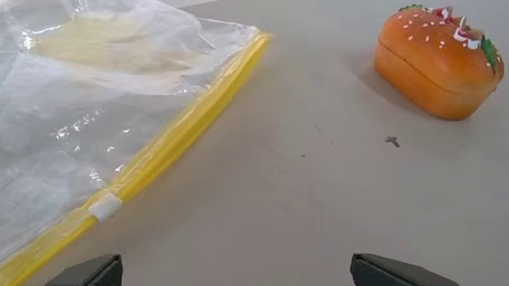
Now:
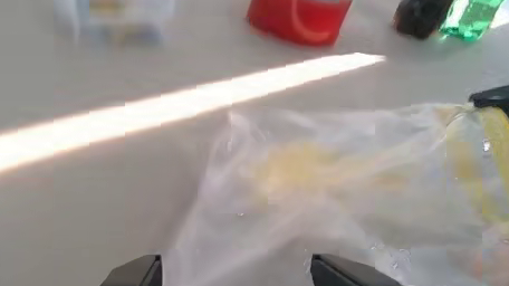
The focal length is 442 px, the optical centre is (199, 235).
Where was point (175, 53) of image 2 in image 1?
out of view
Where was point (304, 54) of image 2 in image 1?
out of view
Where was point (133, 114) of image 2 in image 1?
out of view
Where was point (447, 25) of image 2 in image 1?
out of view
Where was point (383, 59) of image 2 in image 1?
out of view
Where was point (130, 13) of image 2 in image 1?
out of view
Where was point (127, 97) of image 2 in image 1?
out of view
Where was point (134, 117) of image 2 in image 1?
out of view
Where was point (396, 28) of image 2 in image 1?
out of view
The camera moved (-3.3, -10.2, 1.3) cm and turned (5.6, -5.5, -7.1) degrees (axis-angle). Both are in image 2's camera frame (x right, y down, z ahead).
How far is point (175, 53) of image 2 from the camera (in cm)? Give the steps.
In image 1: out of view, so can't triangulate
Estimated depth ≈ 39.3 cm
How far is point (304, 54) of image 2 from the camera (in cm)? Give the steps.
In image 1: out of view, so can't triangulate
Estimated depth ≈ 45.6 cm
